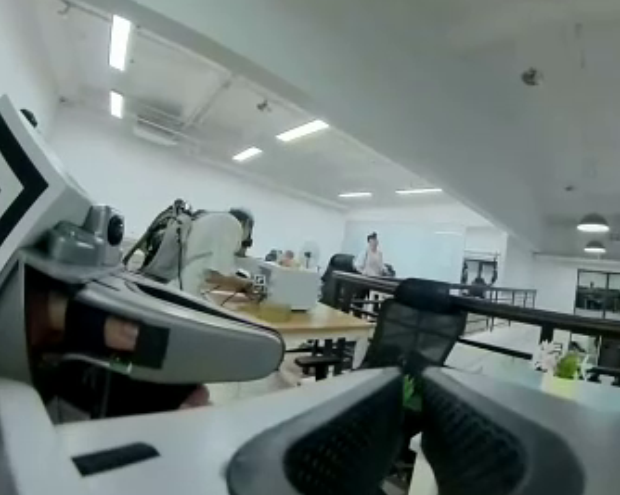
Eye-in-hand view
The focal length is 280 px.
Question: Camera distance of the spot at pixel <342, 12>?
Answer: 1.76 metres

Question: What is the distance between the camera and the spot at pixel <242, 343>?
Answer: 0.14 metres

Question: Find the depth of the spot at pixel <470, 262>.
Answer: 5.08 metres

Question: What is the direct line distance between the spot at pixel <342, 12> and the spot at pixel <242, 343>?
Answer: 2.44 metres

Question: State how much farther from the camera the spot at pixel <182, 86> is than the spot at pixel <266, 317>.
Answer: 2.99 metres

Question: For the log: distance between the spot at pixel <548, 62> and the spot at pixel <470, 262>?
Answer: 4.17 metres

